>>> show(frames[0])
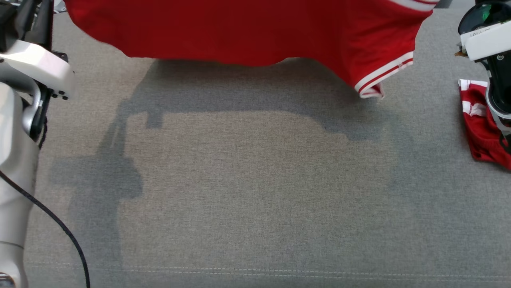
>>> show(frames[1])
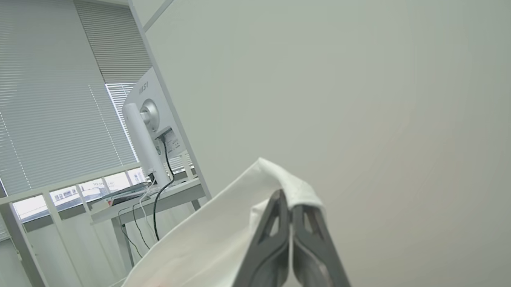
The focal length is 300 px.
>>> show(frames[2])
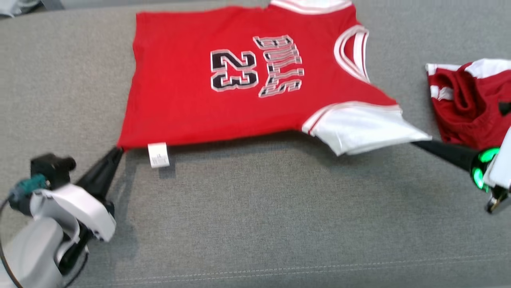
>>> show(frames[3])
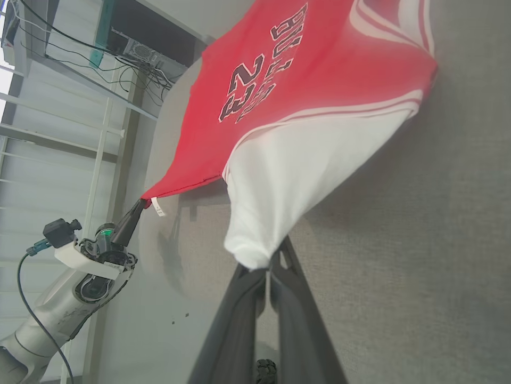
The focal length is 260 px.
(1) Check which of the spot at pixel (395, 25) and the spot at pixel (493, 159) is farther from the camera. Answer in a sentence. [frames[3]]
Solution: Of the spot at pixel (395, 25) and the spot at pixel (493, 159), the more remote from the camera is the spot at pixel (395, 25).
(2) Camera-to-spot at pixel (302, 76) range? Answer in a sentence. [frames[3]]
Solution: The distance between the lens and the spot at pixel (302, 76) is 24.8 centimetres.
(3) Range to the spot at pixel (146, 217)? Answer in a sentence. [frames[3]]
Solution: Looking through the camera, the spot at pixel (146, 217) is about 57.7 centimetres away.
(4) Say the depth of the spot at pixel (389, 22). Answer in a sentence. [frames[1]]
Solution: The estimated depth of the spot at pixel (389, 22) from the camera is 49.9 centimetres.
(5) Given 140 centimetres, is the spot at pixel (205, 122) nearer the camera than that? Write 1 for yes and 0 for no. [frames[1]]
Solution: 1
